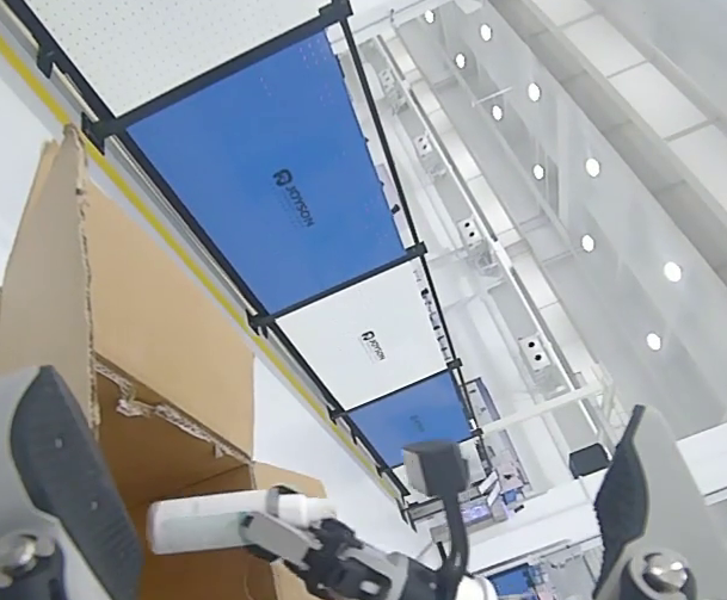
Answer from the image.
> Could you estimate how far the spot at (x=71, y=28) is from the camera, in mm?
roughly 2196 mm
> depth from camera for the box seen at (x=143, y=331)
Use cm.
roughly 42.3 cm
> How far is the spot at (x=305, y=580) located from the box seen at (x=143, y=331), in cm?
roughly 21.7 cm
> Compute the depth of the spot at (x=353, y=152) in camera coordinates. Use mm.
roughly 2901 mm
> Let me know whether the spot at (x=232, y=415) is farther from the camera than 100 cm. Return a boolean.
false
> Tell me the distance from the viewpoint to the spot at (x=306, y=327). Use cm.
roughly 380.0 cm
